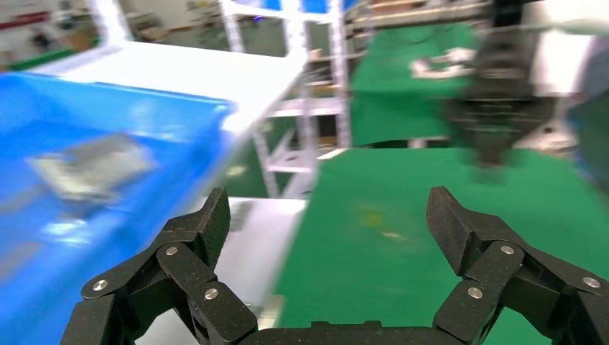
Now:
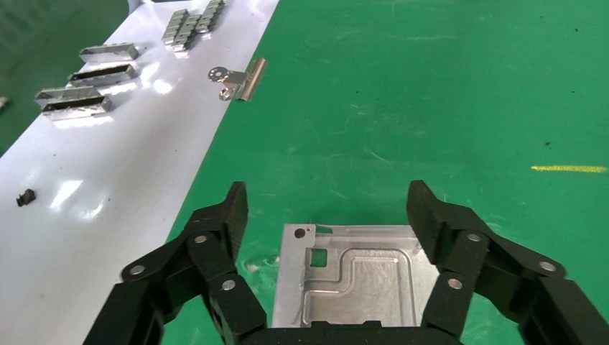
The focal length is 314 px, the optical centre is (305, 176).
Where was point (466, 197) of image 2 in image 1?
out of view
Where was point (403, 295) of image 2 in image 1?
out of view
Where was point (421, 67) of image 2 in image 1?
[392, 320]
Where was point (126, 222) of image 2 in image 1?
out of view
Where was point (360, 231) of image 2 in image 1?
out of view
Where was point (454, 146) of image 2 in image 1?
out of view
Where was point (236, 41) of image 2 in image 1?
[256, 243]
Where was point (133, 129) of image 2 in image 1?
[164, 326]
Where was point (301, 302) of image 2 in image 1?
out of view
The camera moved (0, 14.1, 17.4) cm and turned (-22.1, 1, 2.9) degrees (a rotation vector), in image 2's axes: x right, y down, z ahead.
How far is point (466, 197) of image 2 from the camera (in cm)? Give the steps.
In image 1: out of view, so can't triangulate
Estimated depth ≈ 26.2 cm
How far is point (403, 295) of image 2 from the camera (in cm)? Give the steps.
In image 1: out of view, so can't triangulate
Estimated depth ≈ 22.8 cm
